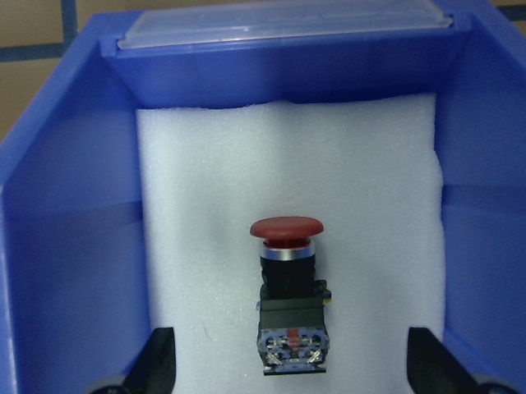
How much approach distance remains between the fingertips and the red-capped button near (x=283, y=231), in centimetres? Approximately 3.0 centimetres.
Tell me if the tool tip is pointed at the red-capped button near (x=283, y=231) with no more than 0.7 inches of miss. No
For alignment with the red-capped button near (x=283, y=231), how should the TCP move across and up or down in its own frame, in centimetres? Left 0.4 centimetres / up 3.8 centimetres.
